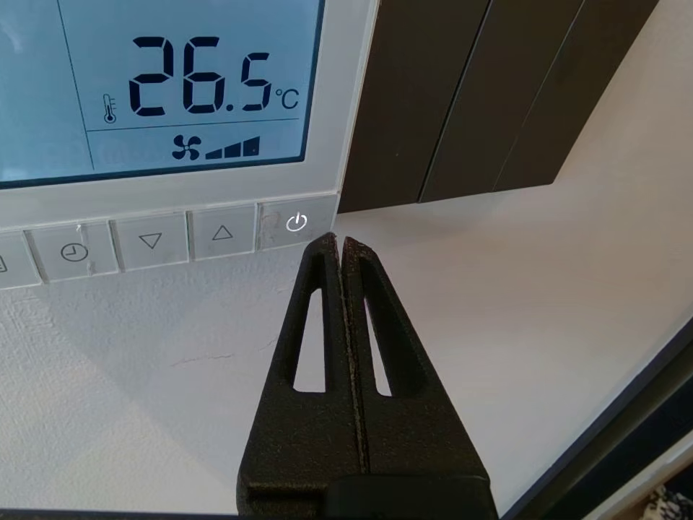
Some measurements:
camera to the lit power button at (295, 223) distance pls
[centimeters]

Estimated at 11.4 cm.

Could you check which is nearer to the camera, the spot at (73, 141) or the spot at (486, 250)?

The spot at (73, 141), by the look of it.

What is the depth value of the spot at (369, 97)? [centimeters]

I'd say 10.7 cm.

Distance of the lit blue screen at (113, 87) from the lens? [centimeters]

Looks like 7.9 cm.

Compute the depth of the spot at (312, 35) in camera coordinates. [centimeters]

Around 8.7 cm.

